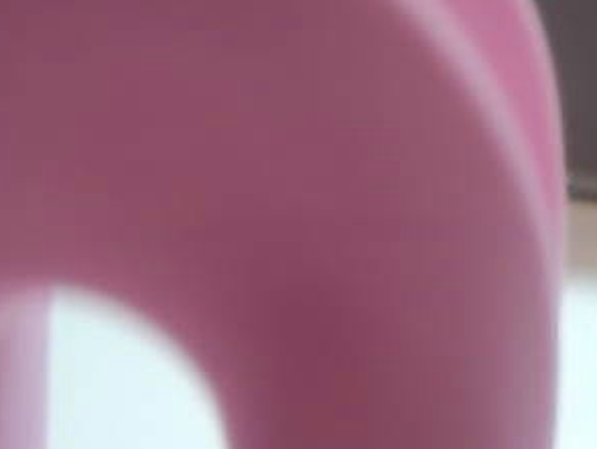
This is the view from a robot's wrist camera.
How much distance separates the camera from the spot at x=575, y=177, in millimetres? 541
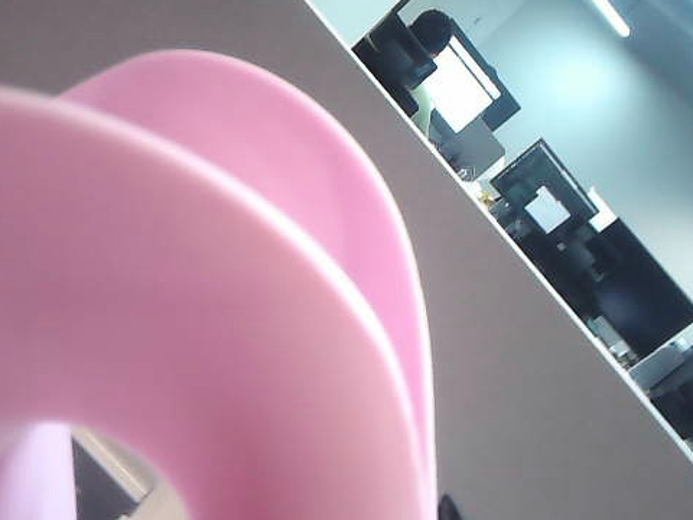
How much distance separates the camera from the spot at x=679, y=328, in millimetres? 3344
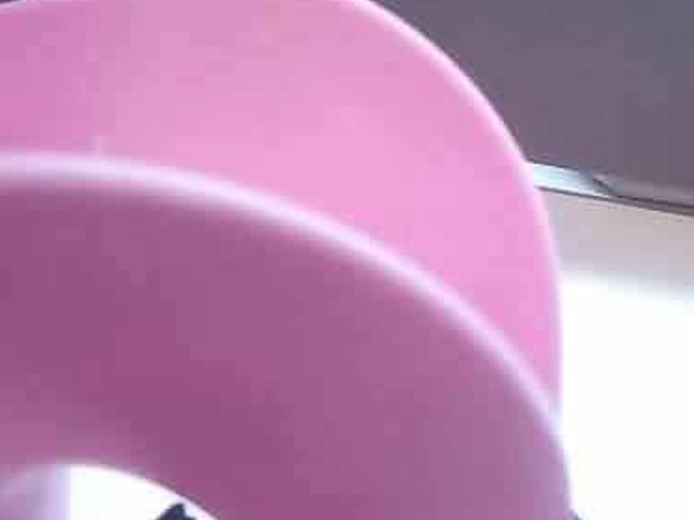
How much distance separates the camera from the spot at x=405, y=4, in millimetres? 494
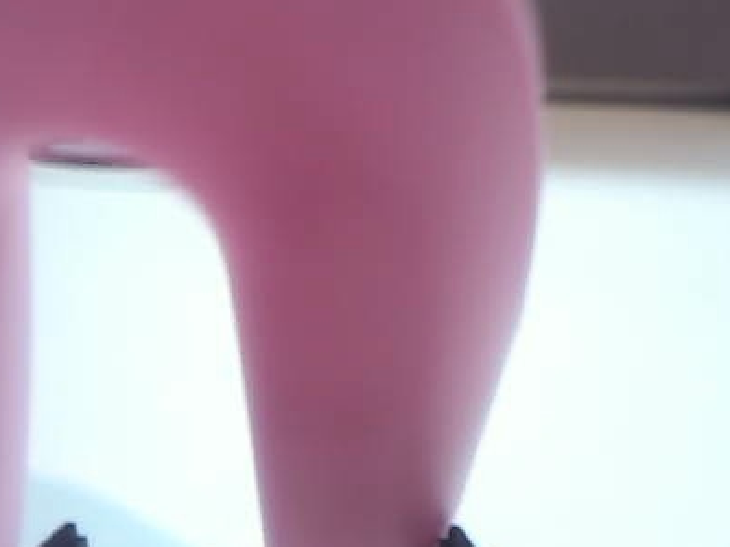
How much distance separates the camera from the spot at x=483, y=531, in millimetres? 259
